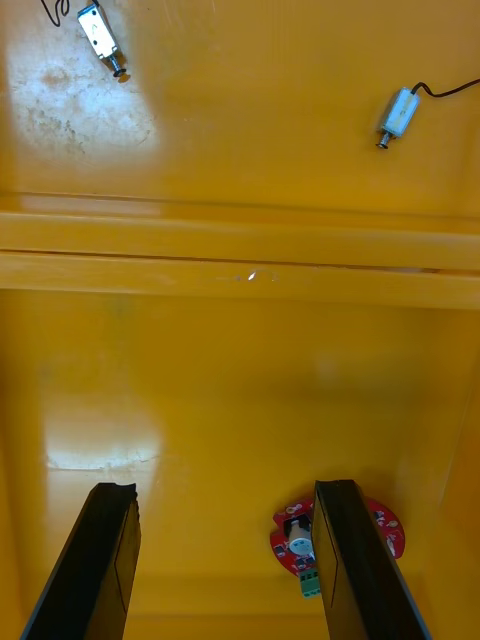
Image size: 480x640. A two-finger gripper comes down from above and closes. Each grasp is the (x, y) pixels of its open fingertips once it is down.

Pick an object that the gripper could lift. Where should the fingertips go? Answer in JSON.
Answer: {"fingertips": [[364, 106], [419, 135]]}

